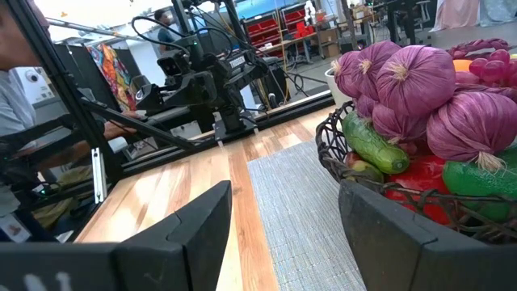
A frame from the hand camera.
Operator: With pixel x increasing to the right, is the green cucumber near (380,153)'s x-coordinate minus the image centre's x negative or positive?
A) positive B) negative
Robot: A
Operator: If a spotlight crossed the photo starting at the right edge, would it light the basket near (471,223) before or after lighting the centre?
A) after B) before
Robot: B
